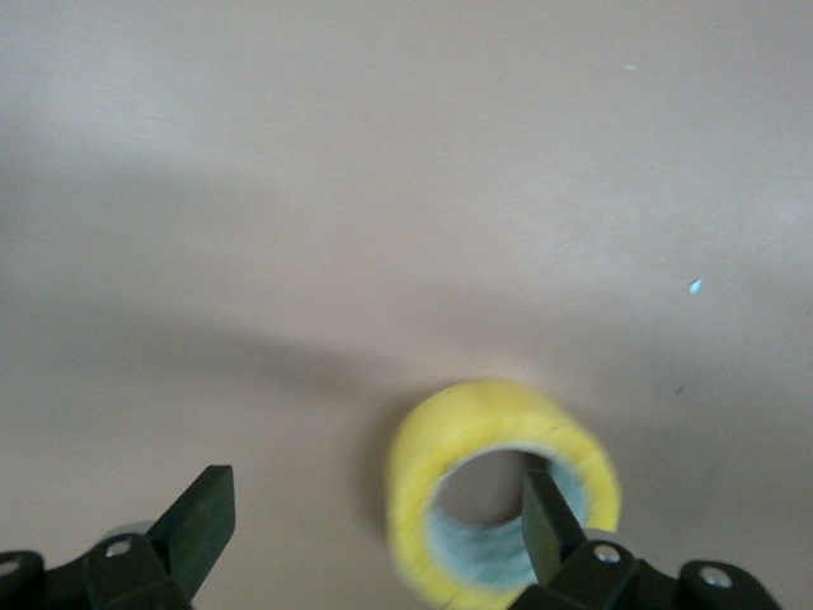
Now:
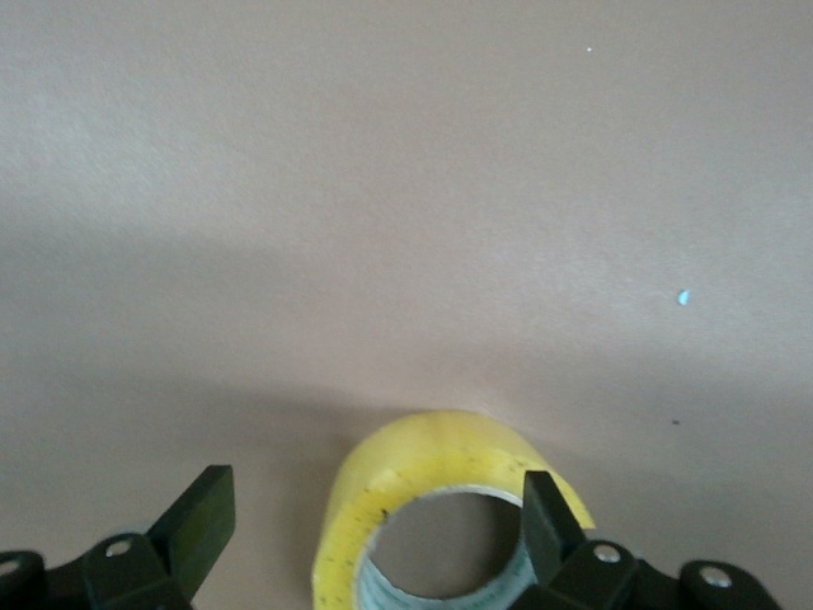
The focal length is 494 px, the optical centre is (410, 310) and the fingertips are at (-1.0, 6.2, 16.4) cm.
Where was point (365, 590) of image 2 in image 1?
[430, 522]
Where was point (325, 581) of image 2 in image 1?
[399, 516]
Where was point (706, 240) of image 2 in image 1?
[716, 238]
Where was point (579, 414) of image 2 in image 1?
[601, 383]
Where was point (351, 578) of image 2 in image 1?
[419, 514]
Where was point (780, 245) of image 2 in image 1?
[782, 243]
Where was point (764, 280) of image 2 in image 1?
[765, 273]
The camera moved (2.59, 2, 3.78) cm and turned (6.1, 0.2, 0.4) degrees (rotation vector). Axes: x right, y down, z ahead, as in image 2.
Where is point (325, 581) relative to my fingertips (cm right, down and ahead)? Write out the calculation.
In image 1: (399, 516)
Lens distortion: small
With the camera's turn undone = (399, 516) rotated by (-6.1, -0.2, -0.4) degrees = (398, 581)
Parallax in x = 398 − 325 = 73 px
Pixels from centre = 398 − 410 = -12 px
Depth = (focal length × move right − pixels from centre × move ahead) ÷ parallax = (494 × 2.59 − (-12) × 3.78) ÷ 73 = (1279.46 − (-45.36)) ÷ 73 = 1324.82 ÷ 73 = 18.1 cm
Right of the camera = (x − centre x) × depth ÷ focal length = (325 − 410) × 18.1 ÷ 494 = -3.1 cm
Down from the camera = (y − centre y) × depth ÷ focal length = (581 − 310) × 18.1 ÷ 494 = 9.9 cm
From the fingertips = (right, down, depth) − fingertips = (-3.1, 9.9, 18.1) − (-1.0, 6.2, 16.4) = (-2.1, 3.7, 1.7) cm
Would closing now pinch that exact spot? no
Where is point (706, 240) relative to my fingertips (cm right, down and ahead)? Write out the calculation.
In image 1: (716, 238)
Lens distortion: small
With the camera's turn undone = (716, 238) rotated by (-6.1, -0.2, -0.4) degrees = (710, 289)
Parallax in y = 289 − 240 = 49 px
Pixels from centre = 289 − 310 = -21 px
Depth = (focal length × move down − pixels from centre × move ahead) ÷ parallax = (494 × 2 − (-21) × 3.78) ÷ 49 = (988 − (-79.38)) ÷ 49 = 1067.38 ÷ 49 = 21.8 cm
Right of the camera = (x − centre x) × depth ÷ focal length = (706 − 410) × 21.8 ÷ 494 = 13.1 cm
Down from the camera = (y − centre y) × depth ÷ focal length = (240 − 310) × 21.8 ÷ 494 = -3.1 cm
From the fingertips = (right, down, depth) − fingertips = (13.1, -3.1, 21.8) − (-1.0, 6.2, 16.4) = (14.1, -9.3, 5.4) cm
Would closing now pinch that exact spot? no
